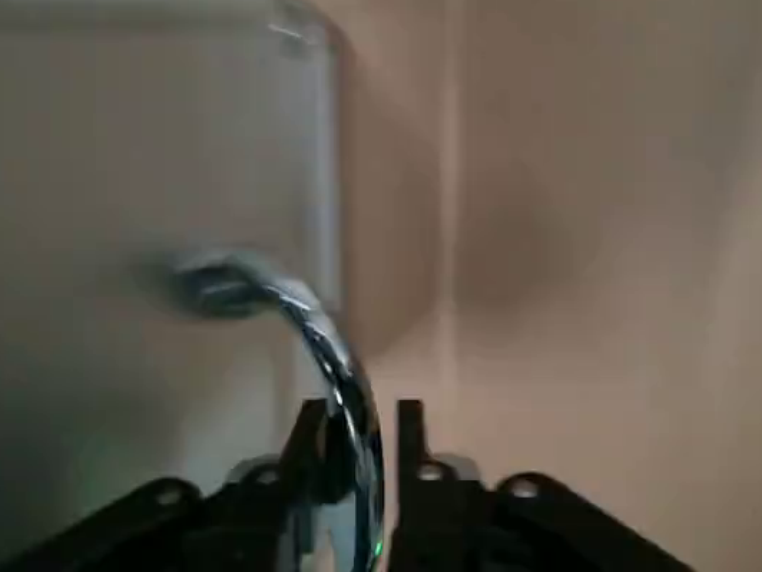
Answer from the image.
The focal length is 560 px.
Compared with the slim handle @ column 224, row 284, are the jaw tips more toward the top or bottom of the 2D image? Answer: bottom
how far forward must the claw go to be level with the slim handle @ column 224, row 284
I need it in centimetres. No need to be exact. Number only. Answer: 9
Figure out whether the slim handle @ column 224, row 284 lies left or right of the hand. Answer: left
